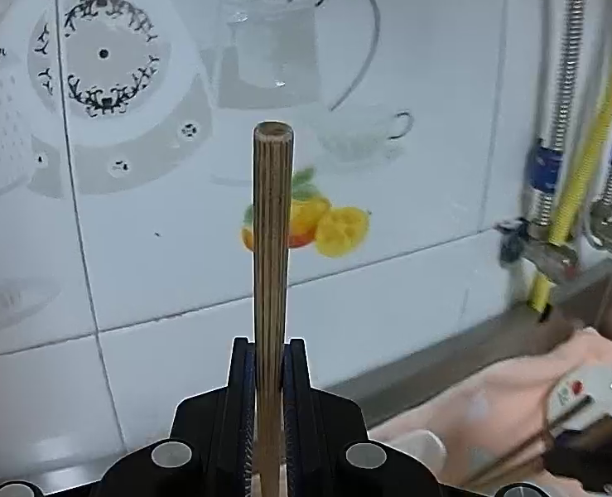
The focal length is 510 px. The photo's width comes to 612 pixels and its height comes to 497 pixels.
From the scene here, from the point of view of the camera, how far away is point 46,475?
1.007 feet

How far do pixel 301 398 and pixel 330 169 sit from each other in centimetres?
24.8

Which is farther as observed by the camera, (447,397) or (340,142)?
(447,397)

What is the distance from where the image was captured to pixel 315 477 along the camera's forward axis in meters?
0.077

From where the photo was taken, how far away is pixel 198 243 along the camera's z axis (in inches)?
11.96

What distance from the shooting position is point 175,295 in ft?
1.017

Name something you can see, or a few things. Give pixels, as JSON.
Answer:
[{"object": "chopstick", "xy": [270, 271]}]

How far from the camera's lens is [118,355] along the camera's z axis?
306mm

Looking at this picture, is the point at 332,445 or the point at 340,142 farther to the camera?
the point at 340,142

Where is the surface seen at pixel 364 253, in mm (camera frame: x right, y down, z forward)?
(44, 4, 380)

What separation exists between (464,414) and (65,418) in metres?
0.388

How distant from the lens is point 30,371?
27.6cm

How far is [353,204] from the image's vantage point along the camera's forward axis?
0.353 m

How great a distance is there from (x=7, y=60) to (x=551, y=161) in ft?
1.361

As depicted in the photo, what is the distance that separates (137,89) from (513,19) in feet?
1.001

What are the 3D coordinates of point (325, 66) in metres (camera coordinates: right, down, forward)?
(0.013, -0.111, 0.298)

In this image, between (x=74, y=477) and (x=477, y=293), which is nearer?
(x=74, y=477)

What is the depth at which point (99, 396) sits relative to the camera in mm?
311
